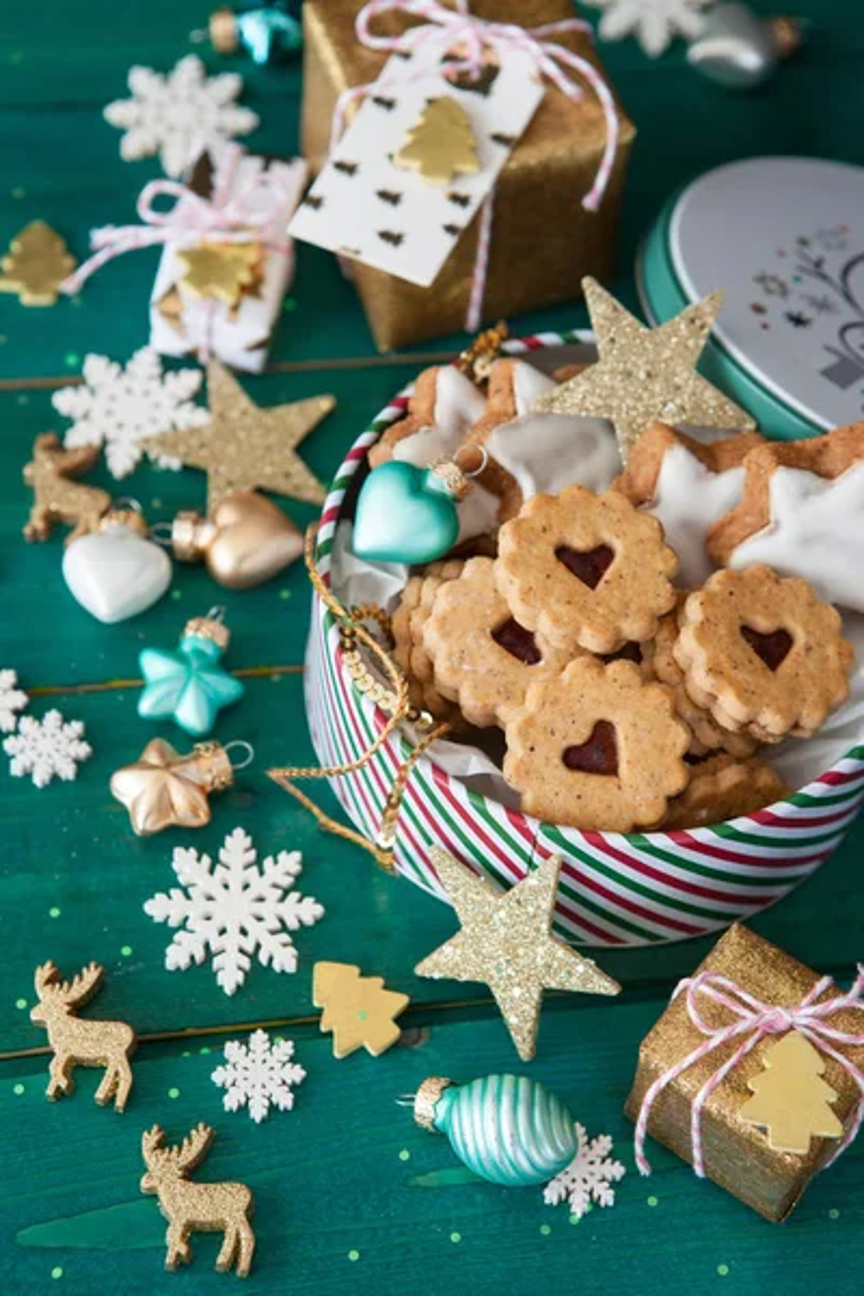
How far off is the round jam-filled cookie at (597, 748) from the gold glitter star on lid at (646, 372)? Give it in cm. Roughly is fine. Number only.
12
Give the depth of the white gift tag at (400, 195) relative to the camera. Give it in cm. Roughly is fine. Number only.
75
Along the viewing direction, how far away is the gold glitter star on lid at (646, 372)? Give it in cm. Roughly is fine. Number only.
71
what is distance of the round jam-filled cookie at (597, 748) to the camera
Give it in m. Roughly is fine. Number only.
0.65
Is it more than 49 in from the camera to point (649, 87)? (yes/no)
No.
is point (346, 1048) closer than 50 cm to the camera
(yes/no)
No.
